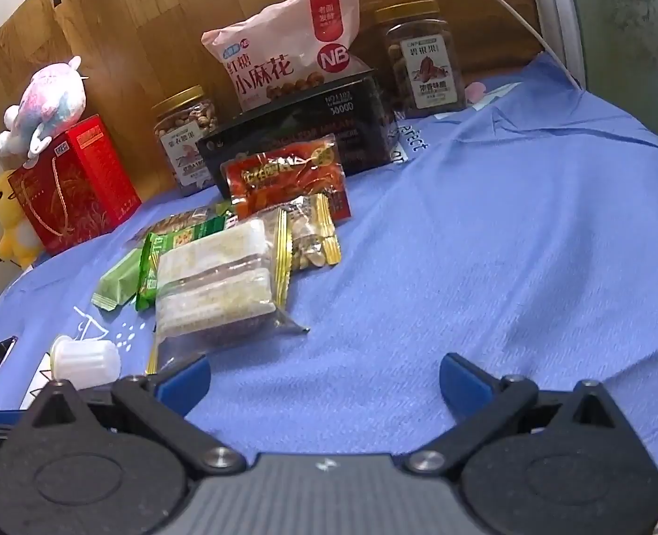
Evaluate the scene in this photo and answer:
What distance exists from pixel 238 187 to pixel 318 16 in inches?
12.05

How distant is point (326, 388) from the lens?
160mm

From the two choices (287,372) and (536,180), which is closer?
(287,372)

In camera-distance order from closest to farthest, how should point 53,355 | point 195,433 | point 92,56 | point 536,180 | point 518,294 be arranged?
1. point 195,433
2. point 518,294
3. point 53,355
4. point 536,180
5. point 92,56

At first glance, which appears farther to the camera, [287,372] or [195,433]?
[287,372]

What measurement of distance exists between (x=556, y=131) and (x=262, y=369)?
0.345 m

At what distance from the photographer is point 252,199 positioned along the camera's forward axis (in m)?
0.270

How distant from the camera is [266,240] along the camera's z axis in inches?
8.31

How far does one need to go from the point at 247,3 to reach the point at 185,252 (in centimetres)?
44.4

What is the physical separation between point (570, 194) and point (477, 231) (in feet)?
0.267

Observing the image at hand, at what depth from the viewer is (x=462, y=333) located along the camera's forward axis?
158 millimetres

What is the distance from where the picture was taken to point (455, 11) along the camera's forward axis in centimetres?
40.5

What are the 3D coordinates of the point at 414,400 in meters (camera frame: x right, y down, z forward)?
(0.038, 0.058, 0.141)

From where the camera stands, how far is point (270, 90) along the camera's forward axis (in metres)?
0.438

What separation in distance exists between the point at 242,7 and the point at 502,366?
0.567m

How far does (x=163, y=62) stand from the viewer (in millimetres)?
458

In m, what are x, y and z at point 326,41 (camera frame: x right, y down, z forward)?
(-0.002, -0.302, 0.396)

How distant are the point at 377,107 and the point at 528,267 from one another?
20.3cm

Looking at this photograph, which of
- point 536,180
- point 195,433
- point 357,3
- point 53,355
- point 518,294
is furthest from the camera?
point 357,3

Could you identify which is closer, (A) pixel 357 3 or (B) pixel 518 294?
(B) pixel 518 294

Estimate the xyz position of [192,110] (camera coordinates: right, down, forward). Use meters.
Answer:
(-0.198, -0.230, 0.445)

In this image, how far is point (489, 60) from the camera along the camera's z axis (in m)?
0.453

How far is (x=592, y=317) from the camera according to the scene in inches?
5.27
